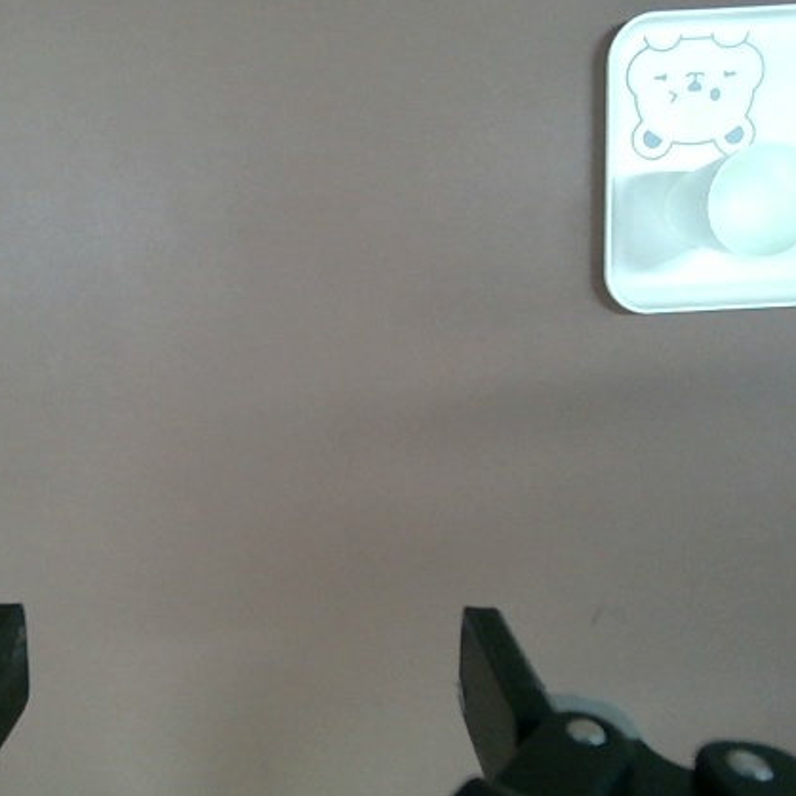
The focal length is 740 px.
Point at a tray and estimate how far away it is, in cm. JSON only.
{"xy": [716, 84], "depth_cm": 55.1}
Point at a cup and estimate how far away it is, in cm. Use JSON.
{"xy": [751, 202], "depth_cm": 48.6}
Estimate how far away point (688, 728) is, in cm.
63.7
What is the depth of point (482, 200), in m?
0.57
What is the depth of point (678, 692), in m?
0.63
